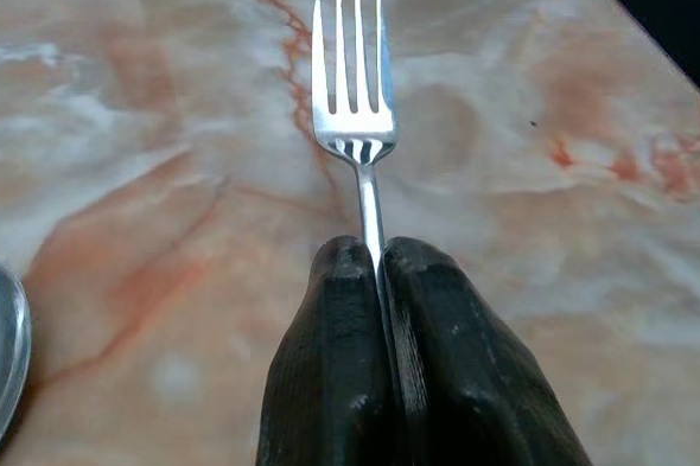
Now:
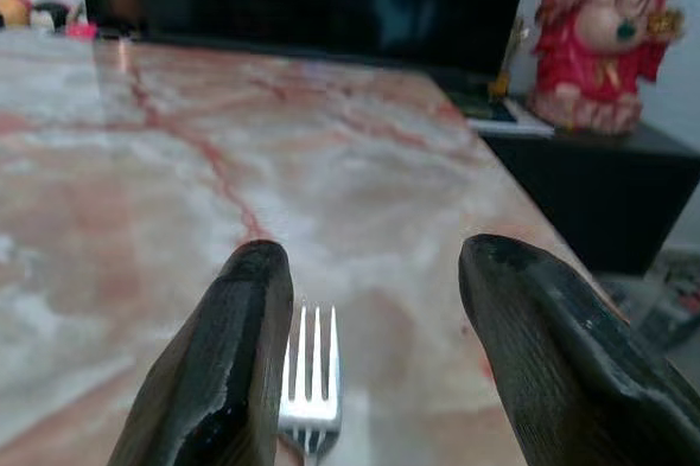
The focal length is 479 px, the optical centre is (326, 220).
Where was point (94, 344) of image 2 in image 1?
[149, 133]
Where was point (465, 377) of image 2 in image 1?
[533, 163]
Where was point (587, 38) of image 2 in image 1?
out of view
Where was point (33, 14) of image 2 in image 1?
out of view
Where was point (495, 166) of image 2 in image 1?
out of view
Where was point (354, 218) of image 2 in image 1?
[410, 21]
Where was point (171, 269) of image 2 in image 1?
[219, 69]
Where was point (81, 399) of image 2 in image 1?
[143, 177]
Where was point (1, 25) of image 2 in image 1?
out of view
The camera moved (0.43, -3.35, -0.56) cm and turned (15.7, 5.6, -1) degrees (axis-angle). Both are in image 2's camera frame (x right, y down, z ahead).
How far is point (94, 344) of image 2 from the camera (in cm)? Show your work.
In image 1: (149, 133)
Lens distortion: small
With the camera's turn undone = (149, 133) rotated by (-15.7, -5.6, 1) degrees = (97, 261)
Shift in y = 261 - 344 = -83 px
Pixels from centre = 261 - 220 = 41 px
Depth = (focal length × move down - pixels from centre × move ahead) / shift = (479 × (-3.35) - 41 × (-0.56)) / (-83) = (-1604.65 - (-22.96)) / (-83) = -1581.69 / (-83) = 19.1 cm
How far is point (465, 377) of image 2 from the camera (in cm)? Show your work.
In image 1: (533, 163)
Lens distortion: small
With the camera's turn undone = (533, 163) rotated by (-15.7, -5.6, 1) degrees = (480, 298)
Shift in y = 298 - 377 = -79 px
Pixels from centre = 298 - 220 = 78 px
Depth = (focal length × move down - pixels from centre × move ahead) / shift = (479 × (-3.35) - 78 × (-0.56)) / (-79) = (-1604.65 - (-43.68)) / (-79) = -1560.97 / (-79) = 19.8 cm
